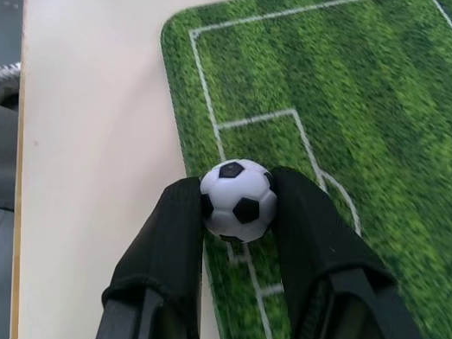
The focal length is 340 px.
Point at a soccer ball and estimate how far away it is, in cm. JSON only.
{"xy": [238, 200], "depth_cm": 8.5}
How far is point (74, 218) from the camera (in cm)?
11.4
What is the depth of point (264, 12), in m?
0.145
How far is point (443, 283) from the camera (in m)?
0.099
